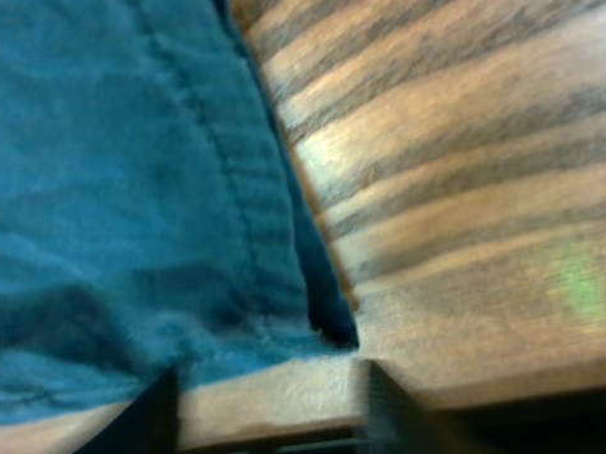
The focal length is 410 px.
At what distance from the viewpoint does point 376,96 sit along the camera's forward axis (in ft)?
0.22

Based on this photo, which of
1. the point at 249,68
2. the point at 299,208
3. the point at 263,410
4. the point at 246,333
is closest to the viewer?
the point at 249,68

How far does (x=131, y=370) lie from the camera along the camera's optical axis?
0.395 ft

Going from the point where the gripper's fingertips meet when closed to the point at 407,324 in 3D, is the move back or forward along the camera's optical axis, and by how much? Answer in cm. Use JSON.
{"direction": "forward", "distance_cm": 1.9}

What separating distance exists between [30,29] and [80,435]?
22.4 centimetres

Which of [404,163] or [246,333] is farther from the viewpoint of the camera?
[246,333]

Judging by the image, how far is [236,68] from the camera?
6.2 centimetres

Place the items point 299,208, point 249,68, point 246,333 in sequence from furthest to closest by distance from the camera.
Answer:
1. point 246,333
2. point 299,208
3. point 249,68

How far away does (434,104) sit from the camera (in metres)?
0.07

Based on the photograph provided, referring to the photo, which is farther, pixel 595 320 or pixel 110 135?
pixel 595 320

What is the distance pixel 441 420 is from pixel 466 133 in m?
0.05

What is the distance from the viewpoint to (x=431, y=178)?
7.7cm

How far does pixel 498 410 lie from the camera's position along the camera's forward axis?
150 mm

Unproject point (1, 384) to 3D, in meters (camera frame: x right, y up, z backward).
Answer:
(-0.095, -0.049, -0.123)

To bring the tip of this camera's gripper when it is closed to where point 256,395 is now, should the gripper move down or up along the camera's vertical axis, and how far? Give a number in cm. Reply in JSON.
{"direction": "down", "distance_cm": 3.1}

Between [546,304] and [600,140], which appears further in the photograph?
[546,304]

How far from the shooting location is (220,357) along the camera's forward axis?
0.12 meters

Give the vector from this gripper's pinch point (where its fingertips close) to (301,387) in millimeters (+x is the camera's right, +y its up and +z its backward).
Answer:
(4, -24, -55)

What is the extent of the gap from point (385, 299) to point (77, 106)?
0.08 m

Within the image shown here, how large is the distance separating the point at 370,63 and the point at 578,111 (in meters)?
0.03

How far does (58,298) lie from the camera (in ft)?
0.36

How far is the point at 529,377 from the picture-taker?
13.1 cm

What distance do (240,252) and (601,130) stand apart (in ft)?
0.23

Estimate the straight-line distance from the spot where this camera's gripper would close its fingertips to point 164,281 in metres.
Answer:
0.04

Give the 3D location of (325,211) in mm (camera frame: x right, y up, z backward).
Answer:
(4, 3, -85)

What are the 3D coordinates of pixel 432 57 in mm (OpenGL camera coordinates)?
(19, 25, -61)

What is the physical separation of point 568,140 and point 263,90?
0.05 m
